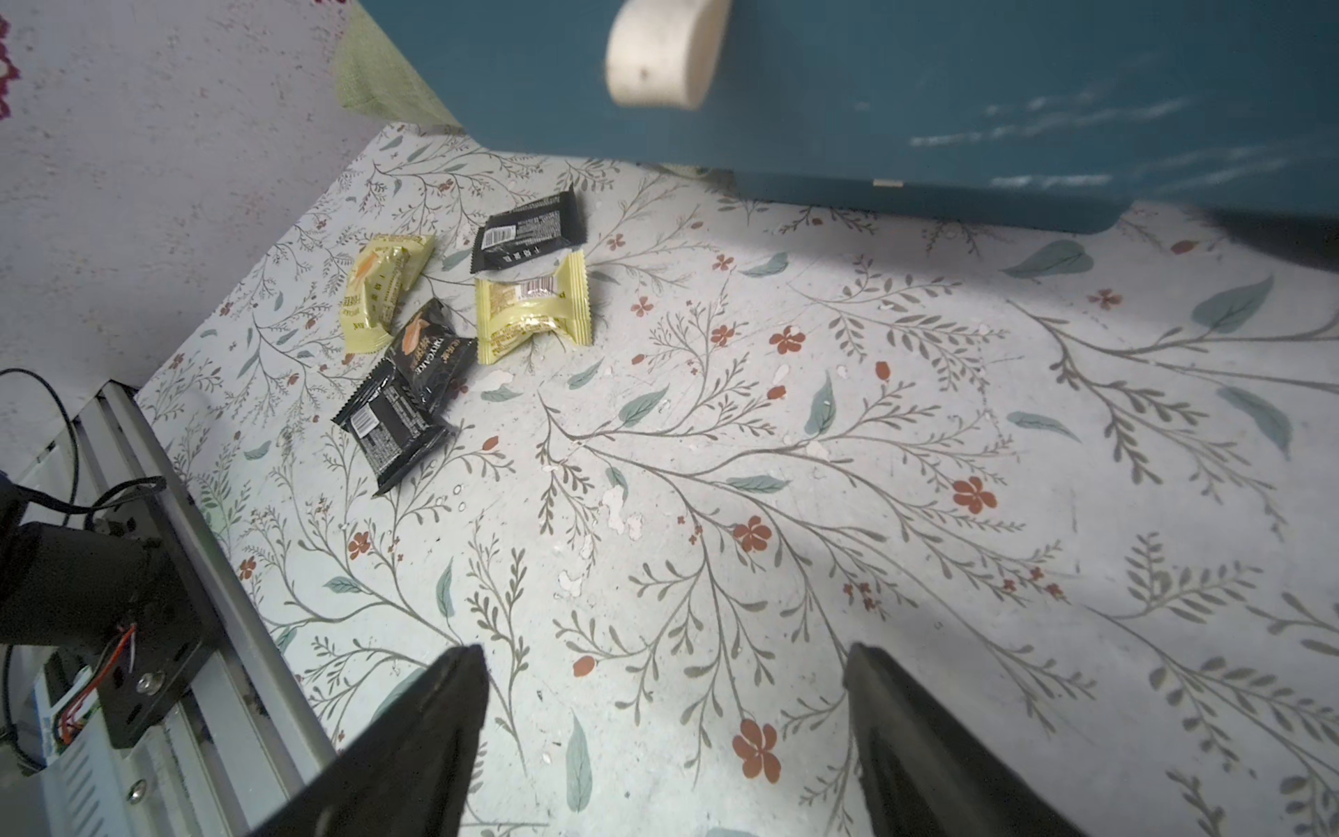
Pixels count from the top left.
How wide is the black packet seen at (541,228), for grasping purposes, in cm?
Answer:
About 4.1 centimeters, judging by the image.
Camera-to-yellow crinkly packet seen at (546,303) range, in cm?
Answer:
Around 28.0 centimeters.
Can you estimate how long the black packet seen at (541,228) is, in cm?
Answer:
I'd guess 8.3 centimeters.
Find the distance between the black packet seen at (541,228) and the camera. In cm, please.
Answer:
Approximately 33.9 centimeters.
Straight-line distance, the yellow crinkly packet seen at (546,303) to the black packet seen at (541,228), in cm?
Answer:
Straight line: 8.9 centimeters.
